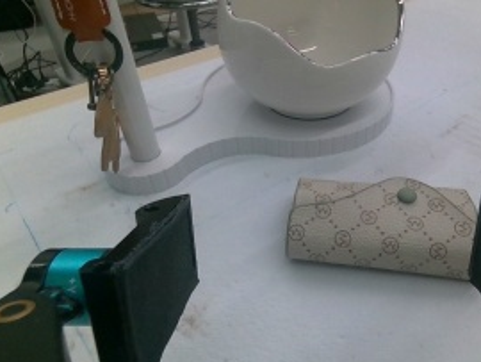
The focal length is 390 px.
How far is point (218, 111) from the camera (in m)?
0.31
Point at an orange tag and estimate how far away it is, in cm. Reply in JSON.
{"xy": [89, 18], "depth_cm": 19.1}
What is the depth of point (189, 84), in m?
0.35
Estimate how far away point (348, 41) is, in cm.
32.2
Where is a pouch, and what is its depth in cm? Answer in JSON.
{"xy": [382, 229], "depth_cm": 20.3}
